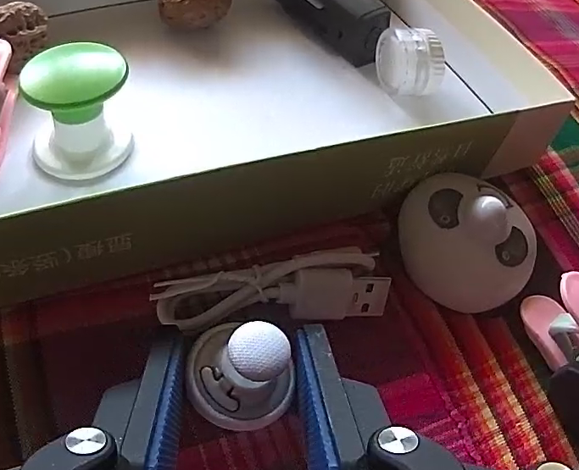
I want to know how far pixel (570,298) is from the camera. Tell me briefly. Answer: Pixel (570,298) is at a depth of 126 mm.
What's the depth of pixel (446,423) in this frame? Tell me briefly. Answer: From the lens, pixel (446,423) is about 128 mm away.
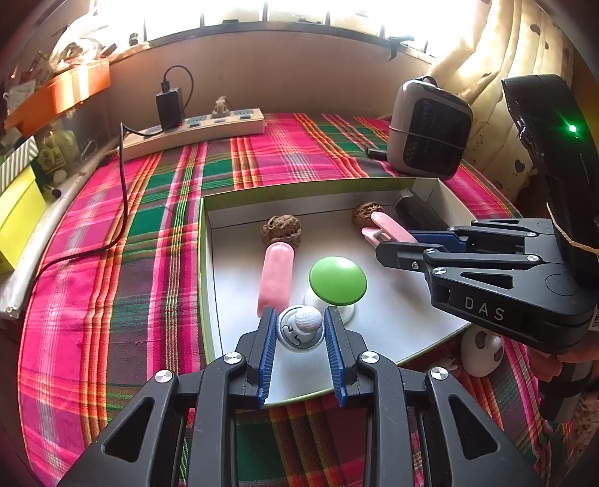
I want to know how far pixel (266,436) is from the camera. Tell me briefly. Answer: Pixel (266,436) is at a depth of 96 mm.
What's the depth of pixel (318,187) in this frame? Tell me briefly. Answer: From the lens, pixel (318,187) is about 185 mm away.
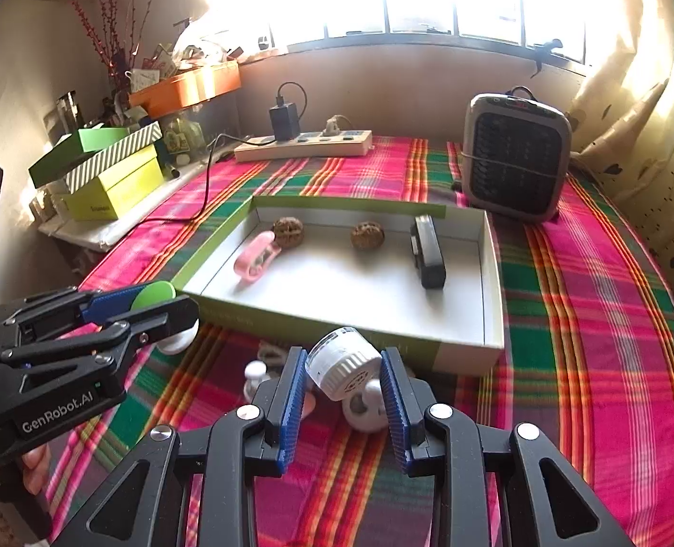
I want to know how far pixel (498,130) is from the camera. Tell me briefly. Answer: Pixel (498,130) is at a depth of 235 mm.
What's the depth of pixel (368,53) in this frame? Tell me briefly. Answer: From the lens, pixel (368,53) is about 483 mm away.
